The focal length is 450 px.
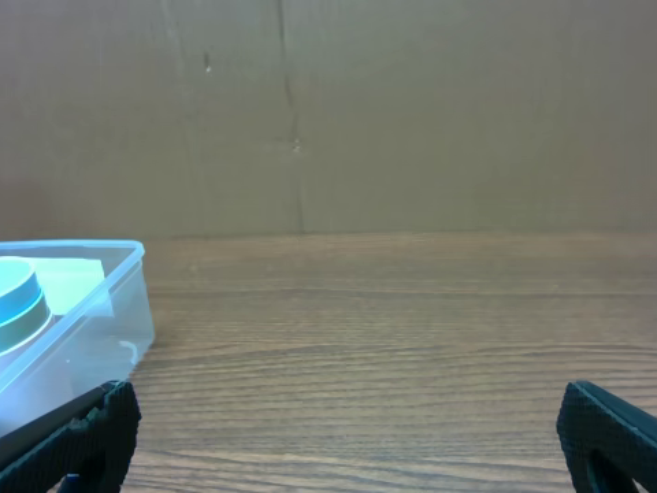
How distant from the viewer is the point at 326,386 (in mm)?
364

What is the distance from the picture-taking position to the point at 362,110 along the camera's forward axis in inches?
22.02

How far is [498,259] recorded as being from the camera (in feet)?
1.76

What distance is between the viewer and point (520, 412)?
0.32 metres

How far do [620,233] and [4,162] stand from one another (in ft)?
2.83

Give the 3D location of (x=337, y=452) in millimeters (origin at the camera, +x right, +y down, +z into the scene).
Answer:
(6, 141, 305)

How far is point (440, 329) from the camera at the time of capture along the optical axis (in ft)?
1.38

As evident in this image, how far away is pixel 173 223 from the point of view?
2.162ft

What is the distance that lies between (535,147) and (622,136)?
104mm

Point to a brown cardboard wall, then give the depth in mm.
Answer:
[456, 110], 546 mm

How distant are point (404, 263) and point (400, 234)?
86mm

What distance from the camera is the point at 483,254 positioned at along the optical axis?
55.3 cm

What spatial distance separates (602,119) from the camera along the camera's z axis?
53.0 cm

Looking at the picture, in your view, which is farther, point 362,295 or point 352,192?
point 352,192

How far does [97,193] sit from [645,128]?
737 mm

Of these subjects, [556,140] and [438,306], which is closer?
[438,306]

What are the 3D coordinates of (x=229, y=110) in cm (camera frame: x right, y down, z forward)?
(-12.8, -17.7, 57.8)

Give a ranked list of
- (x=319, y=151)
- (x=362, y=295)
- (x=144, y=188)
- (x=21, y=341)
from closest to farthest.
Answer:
(x=21, y=341) < (x=362, y=295) < (x=319, y=151) < (x=144, y=188)
